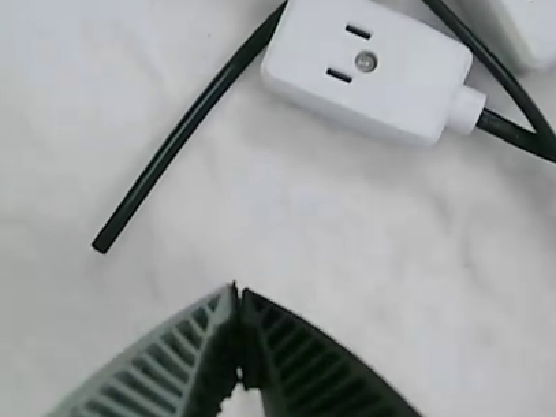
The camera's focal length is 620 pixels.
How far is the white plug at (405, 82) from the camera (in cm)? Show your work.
Actual size ≈ 5.3 cm
Edge pixels: (277, 29), (479, 113)
Apparent size = sqrt((479 - 277)^2 + (113 - 29)^2) = 219 px
Depth = focal length * actual size / apparent size = 620 * 5.3 / 219 = 15.0 cm
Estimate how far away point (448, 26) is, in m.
0.15
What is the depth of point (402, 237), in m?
0.16
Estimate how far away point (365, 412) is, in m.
0.10
